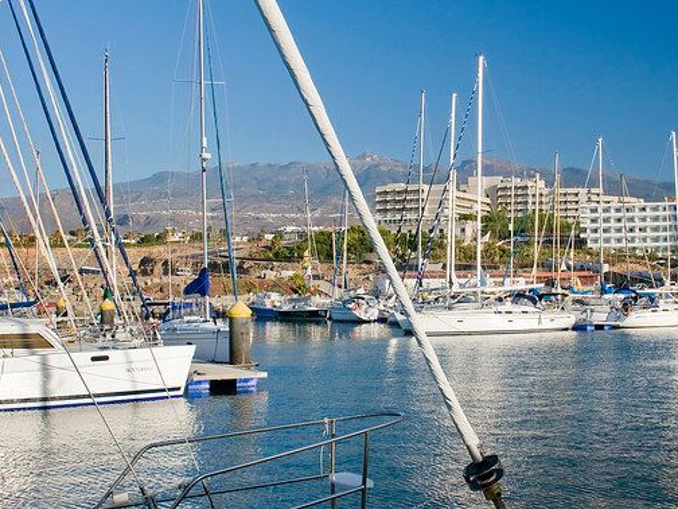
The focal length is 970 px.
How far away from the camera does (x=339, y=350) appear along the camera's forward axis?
52656 mm

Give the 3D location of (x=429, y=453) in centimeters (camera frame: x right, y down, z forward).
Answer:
(201, 440, 2128)

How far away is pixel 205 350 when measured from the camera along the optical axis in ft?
157

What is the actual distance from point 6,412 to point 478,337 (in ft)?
127

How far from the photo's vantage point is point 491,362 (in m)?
44.4

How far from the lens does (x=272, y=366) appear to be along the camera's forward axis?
144 ft

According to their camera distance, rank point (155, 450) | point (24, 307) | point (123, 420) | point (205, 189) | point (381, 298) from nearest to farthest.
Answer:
1. point (155, 450)
2. point (123, 420)
3. point (24, 307)
4. point (205, 189)
5. point (381, 298)

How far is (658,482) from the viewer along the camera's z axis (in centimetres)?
1800

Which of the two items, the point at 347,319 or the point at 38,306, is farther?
the point at 347,319

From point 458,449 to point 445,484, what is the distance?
3765 millimetres

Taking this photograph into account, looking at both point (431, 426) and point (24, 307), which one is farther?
point (24, 307)

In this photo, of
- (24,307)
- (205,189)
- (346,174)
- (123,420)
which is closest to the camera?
(346,174)

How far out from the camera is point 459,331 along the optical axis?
62496 millimetres

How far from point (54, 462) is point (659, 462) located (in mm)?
12978

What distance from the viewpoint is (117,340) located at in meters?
30.8

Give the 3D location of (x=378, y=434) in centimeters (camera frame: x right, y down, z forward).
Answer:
(98, 443, 2374)

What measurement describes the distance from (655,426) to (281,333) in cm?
4531

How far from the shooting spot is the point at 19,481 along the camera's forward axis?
19.3 metres

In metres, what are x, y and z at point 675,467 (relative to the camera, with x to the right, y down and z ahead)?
(6.85, 4.34, 19.40)

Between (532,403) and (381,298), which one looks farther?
(381,298)

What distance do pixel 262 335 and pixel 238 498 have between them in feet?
163

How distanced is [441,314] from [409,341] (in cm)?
526

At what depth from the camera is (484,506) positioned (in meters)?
16.3
